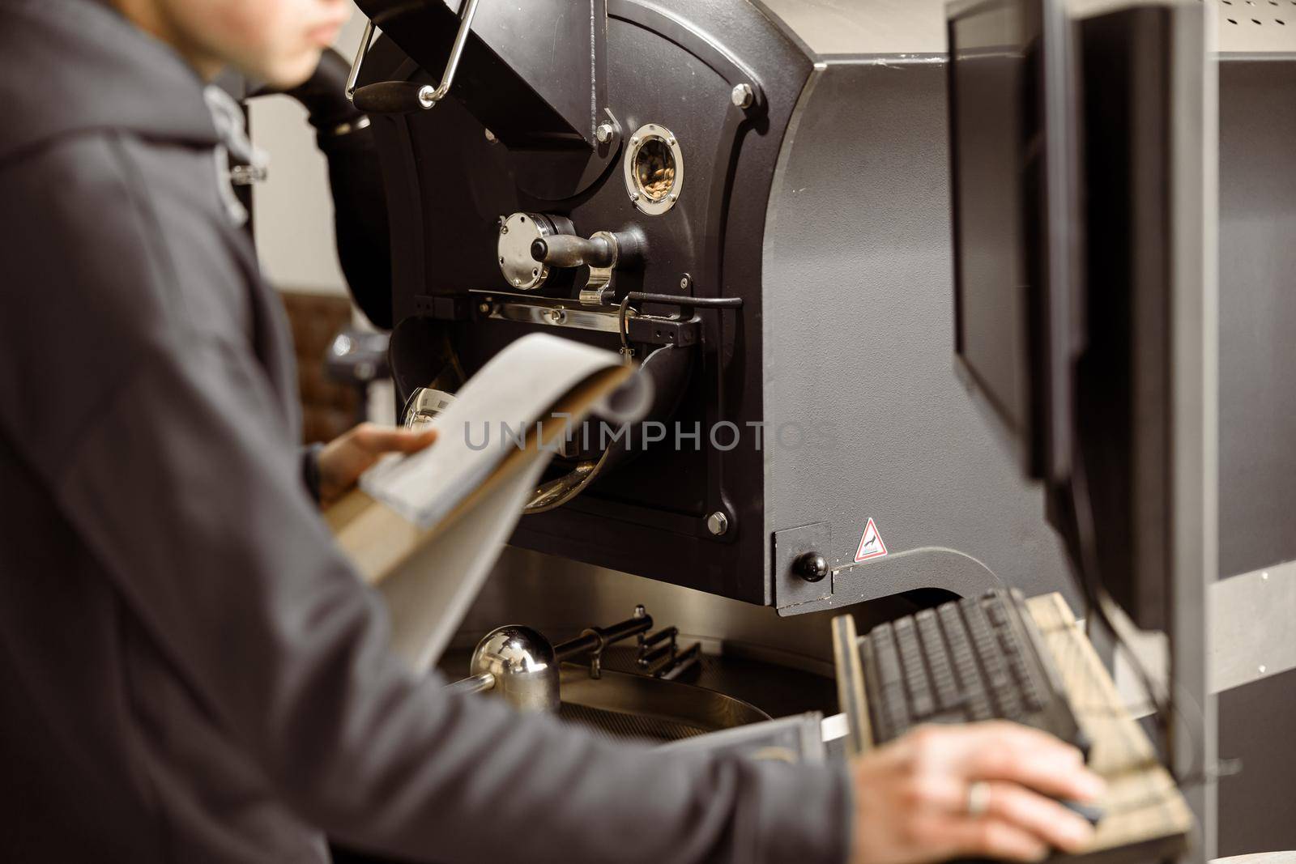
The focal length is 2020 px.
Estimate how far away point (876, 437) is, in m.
2.37
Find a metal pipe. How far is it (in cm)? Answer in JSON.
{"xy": [604, 635], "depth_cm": 262.9}
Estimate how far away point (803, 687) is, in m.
2.67
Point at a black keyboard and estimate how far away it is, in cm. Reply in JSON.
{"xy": [963, 669], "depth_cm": 178.7}
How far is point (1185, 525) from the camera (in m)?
1.64
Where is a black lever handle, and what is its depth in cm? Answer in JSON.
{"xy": [573, 252], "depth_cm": 234.7}
